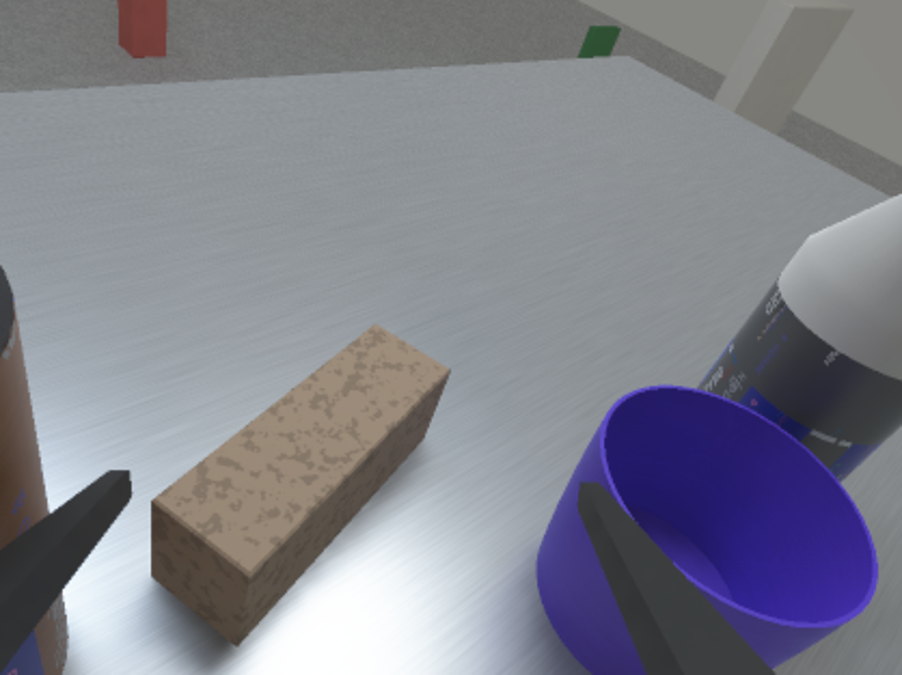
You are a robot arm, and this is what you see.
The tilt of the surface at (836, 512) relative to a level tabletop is 89 deg.
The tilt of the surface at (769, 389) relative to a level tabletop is 90 deg.
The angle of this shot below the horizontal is 38 deg.
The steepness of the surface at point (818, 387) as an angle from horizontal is 90 deg.
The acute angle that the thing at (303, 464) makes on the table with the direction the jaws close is 59 deg.
